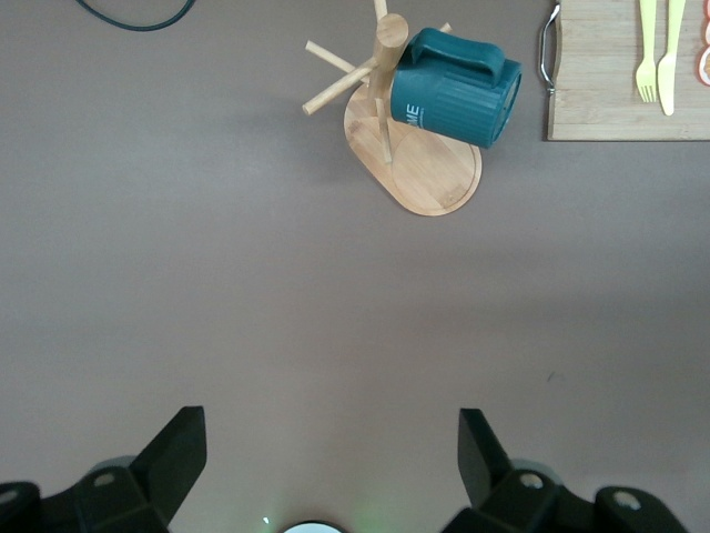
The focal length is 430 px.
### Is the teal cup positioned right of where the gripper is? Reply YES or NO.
YES.

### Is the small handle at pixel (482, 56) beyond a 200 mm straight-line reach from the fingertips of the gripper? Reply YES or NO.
YES.

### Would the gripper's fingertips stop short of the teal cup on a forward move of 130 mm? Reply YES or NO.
YES.

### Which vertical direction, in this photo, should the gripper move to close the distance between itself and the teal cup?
Up.

